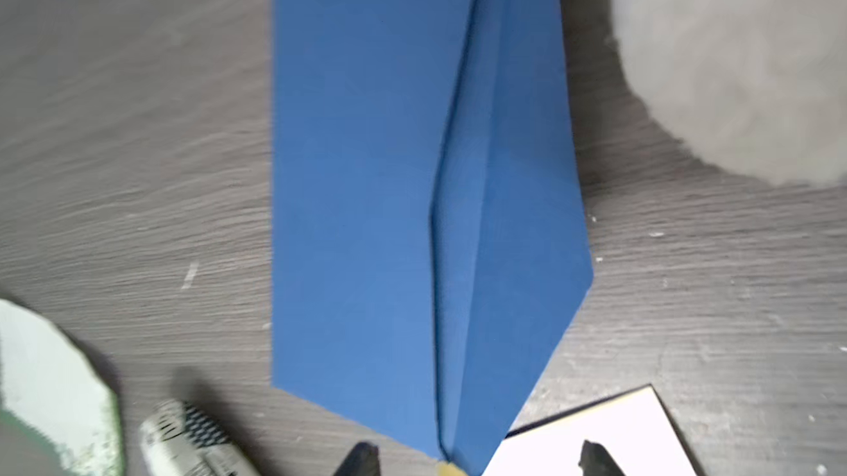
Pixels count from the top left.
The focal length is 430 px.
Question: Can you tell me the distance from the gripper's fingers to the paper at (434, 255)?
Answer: 9.7cm

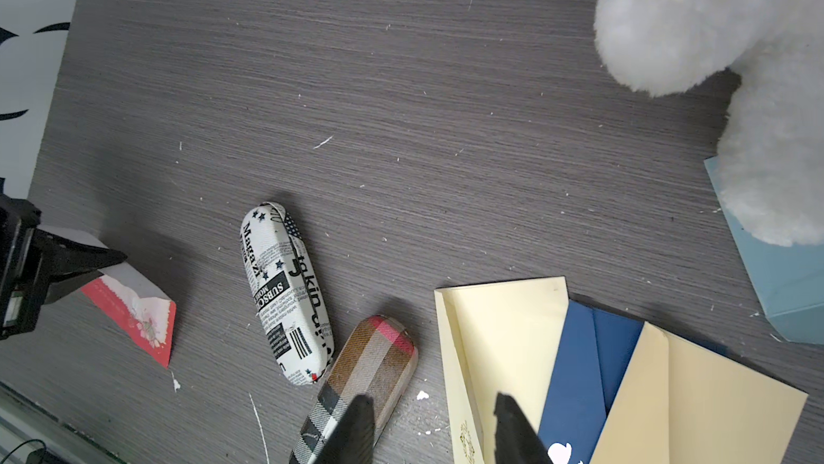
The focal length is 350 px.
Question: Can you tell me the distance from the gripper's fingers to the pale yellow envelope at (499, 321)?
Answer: 20.5cm

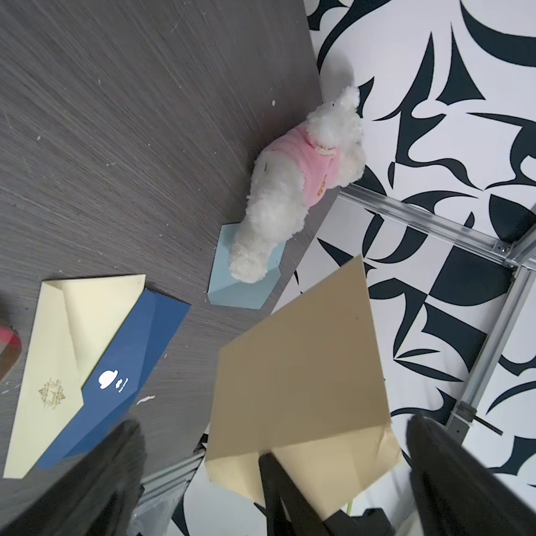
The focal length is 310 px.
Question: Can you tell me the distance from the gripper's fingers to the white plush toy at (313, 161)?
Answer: 36.0cm

